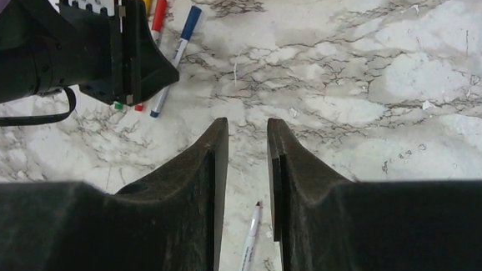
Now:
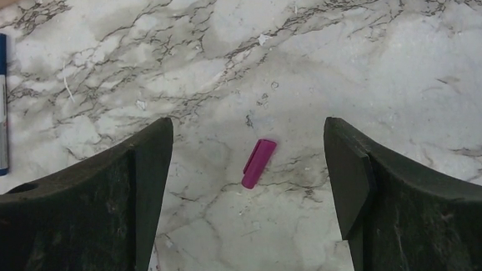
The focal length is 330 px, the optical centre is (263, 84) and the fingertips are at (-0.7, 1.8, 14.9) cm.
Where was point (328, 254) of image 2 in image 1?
out of view
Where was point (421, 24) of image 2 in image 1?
out of view
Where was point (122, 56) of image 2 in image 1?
[293, 66]
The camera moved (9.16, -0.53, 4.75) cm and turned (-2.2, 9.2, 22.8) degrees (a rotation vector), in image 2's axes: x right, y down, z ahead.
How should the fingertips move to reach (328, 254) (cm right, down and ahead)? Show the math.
In image 1: out of view, so can't triangulate
Depth: about 24.9 cm
Right of the camera: about 4.9 cm
Down from the camera: about 13.0 cm
Offset = (right, down, depth) - fingertips = (4.9, 13.0, 24.9) - (-0.7, 1.8, 14.9) = (5.6, 11.2, 10.0) cm
Is that point where the fingertips would close? no
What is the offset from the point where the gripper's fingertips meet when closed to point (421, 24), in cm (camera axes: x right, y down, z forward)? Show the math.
In image 1: out of view, so can't triangulate
Depth: about 23.0 cm
Right of the camera = (x - centre x) * depth / focal length = (421 - 263) * 23.0 / 330 = 11.0 cm
Down from the camera = (y - centre y) * depth / focal length = (24 - 84) * 23.0 / 330 = -4.2 cm
Offset = (right, down, depth) - fingertips = (11.0, -4.2, 23.0) - (-0.7, 1.8, 14.9) = (11.7, -6.0, 8.1) cm
Is that point where the fingertips would close? no
